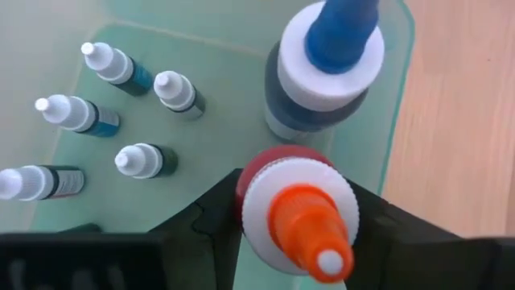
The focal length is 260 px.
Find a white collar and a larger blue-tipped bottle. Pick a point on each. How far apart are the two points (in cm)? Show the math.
White collar: pixel (257, 179), depth ≈ 7.0 cm
Larger blue-tipped bottle: pixel (329, 62), depth ≈ 6.4 cm
Gap across the image ≈ 3.4 cm
Depth gap = 7.0 - 6.4 = 0.6 cm
Straight-line distance = √(gap across the image² + depth gap²) = √(3.4² + 0.6²) = 3.5 cm
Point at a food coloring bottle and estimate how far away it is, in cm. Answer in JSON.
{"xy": [298, 205], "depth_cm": 5.9}
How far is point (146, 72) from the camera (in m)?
0.163
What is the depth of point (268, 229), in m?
0.068
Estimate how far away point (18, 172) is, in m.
0.126
